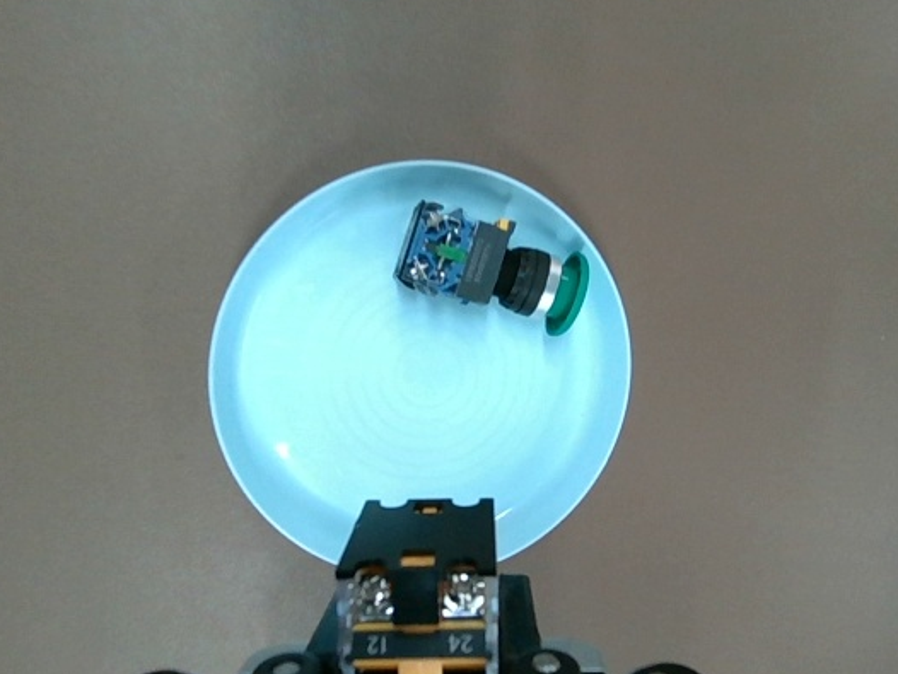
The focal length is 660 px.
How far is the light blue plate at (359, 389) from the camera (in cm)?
28.7
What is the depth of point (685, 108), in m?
0.310
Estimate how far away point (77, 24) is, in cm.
24.8
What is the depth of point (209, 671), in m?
0.304
